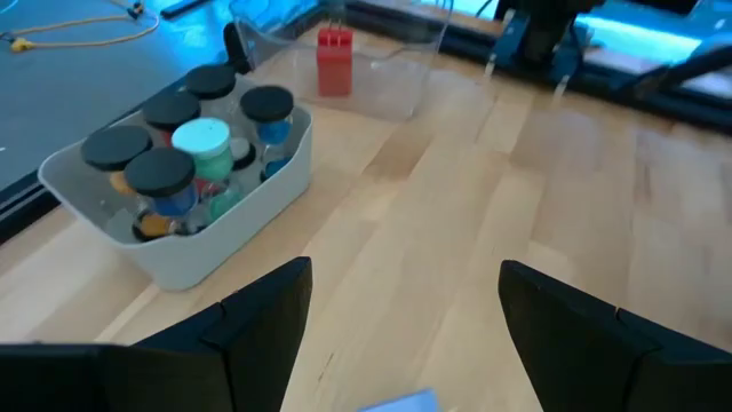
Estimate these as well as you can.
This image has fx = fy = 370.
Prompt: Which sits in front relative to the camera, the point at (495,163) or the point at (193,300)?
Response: the point at (193,300)

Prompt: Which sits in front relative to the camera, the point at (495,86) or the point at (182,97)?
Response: the point at (182,97)

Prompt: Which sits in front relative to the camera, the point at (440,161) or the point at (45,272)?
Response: the point at (45,272)

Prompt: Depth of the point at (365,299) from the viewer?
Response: 319mm

